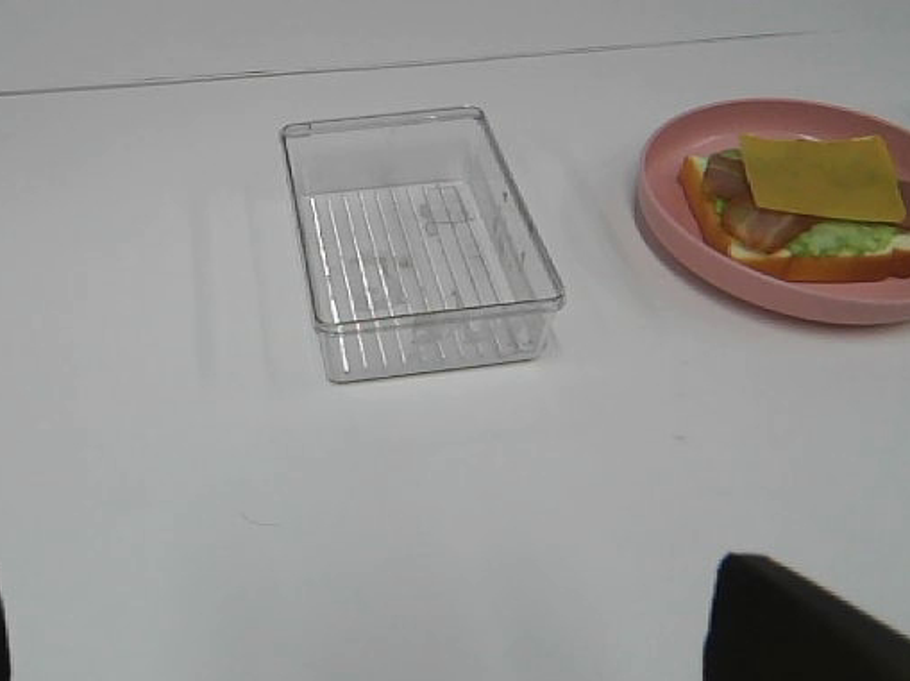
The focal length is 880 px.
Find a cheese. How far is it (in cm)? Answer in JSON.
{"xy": [842, 179], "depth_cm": 54.0}
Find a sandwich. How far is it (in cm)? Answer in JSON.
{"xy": [798, 210], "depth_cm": 52.1}
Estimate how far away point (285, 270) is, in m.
0.542
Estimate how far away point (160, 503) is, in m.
0.428
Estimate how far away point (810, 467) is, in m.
0.442
